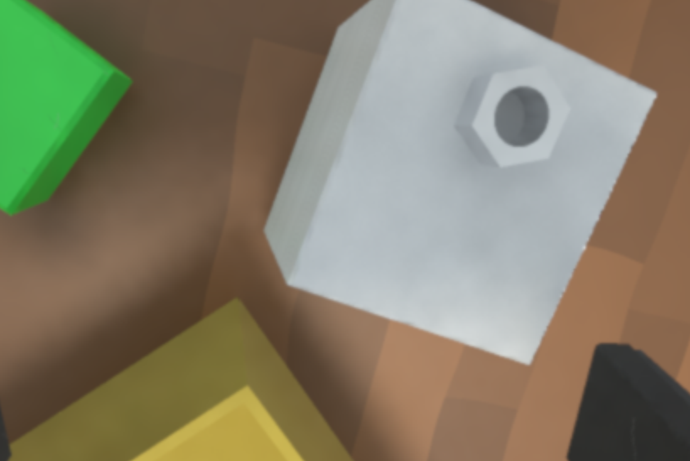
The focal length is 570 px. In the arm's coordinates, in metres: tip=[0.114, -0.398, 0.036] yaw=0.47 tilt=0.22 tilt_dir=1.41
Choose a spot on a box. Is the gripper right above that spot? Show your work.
Box: pixel (425, 193)
Going straight down, the gripper lands at: (264, 294)
Error right in the image ≈ 0.026 m
Error up in the image ≈ 0.037 m
Image right, in the arm's axes = (cos(yaw), sin(yaw)) = (cos(0.47), sin(0.47)) = (0.892, 0.453)
Image up, in the arm's axes = (-sin(yaw), cos(yaw)) = (-0.453, 0.892)
Move = error right × image right + error up × image up = 0.026 × (0.892, 0.453) + 0.037 × (-0.453, 0.892) = (0.006, 0.045) m
Target = tip + move = (0.114, -0.398) + (0.006, 0.045) = (0.120, -0.353) m
Length of the move = √(0.006² + 0.045²) = 0.045 m
Lined up (within 0.02 m)? 0.045 ≥ 0.02, so no
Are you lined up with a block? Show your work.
Block: pixel (14, 105)
Going straight down, the gripper lands at: (264, 294)
Error right in the image ≈ -0.056 m
Error up in the image ≈ 0.052 m
Image right, in the arm's axes = (cos(yaw), sin(yaw)) = (cos(0.47), sin(0.47)) = (0.892, 0.453)
Image up, in the arm's axes = (-sin(yaw), cos(yaw)) = (-0.453, 0.892)
Move = error right × image right + error up × image up = -0.056 × (0.892, 0.453) + 0.052 × (-0.453, 0.892) = (-0.074, 0.021) m
Target = tip + move = (0.114, -0.398) + (-0.074, 0.021) = (0.040, -0.377) m
Length of the move = √((-0.074)² + 0.021²) = 0.077 m
Lined up (within 0.02 m)? 0.077 ≥ 0.02, so no
